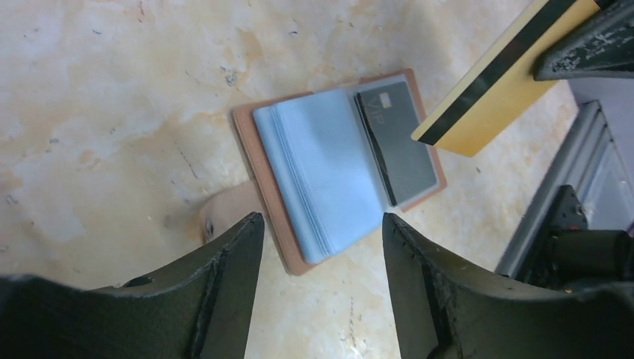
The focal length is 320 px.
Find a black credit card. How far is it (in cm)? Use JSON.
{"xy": [396, 146], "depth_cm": 24.2}
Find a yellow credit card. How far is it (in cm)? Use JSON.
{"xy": [493, 93], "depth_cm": 15.2}
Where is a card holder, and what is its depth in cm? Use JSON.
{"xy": [277, 195], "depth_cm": 18.9}
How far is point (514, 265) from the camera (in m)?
0.325
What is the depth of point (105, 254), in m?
0.144
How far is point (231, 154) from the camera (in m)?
0.181
